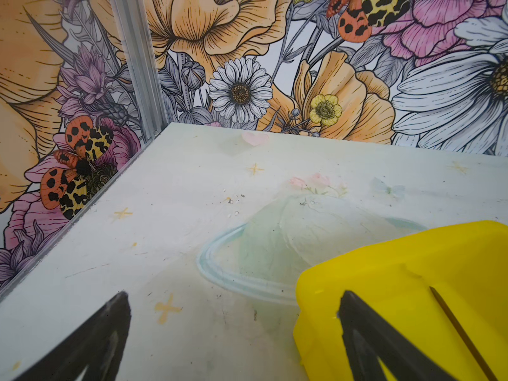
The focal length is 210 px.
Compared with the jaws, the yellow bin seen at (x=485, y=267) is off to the right.
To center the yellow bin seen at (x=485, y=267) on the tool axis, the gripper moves 198 millimetres right and 43 millimetres down.
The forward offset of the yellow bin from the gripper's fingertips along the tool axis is 59 millimetres.
